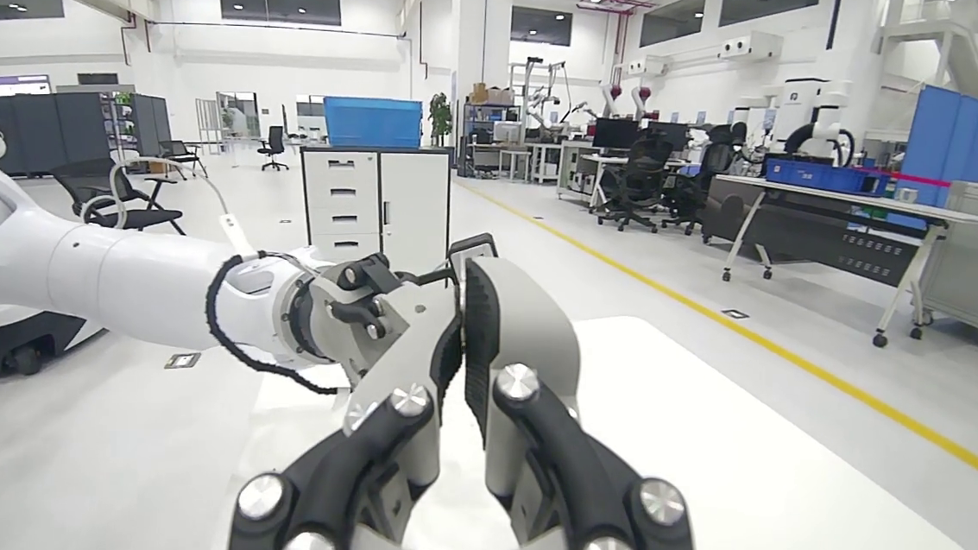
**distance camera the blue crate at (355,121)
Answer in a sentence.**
The blue crate at (355,121) has a depth from the camera of 202.5 centimeters.

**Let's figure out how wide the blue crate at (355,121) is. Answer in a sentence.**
The width across the blue crate at (355,121) works out to 22.5 centimeters.

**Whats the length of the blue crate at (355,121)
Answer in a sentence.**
The physical length of the blue crate at (355,121) comes to roughly 47.1 centimeters.

